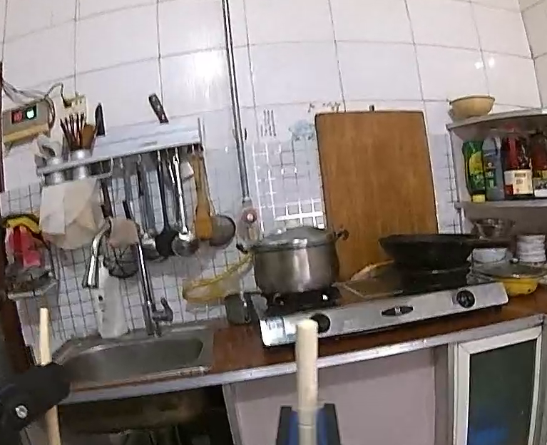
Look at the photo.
I'd like the distance from the camera to the spot at pixel 41,157. Answer in cm. Roughly is fine. Don't use digits.
=> One hundred forty-one centimetres.
What's the depth to the spot at pixel 485,195 (cm)? Roughly is fine. Don't use digits.
=> One hundred fifty-five centimetres.
Who is nearer to the camera, the spot at pixel 391,398 or the spot at pixel 406,116?
=> The spot at pixel 391,398.
What's the camera's distance to the spot at pixel 514,380 (cm)? Roughly is fine. Don't use digits.
=> One hundred six centimetres.
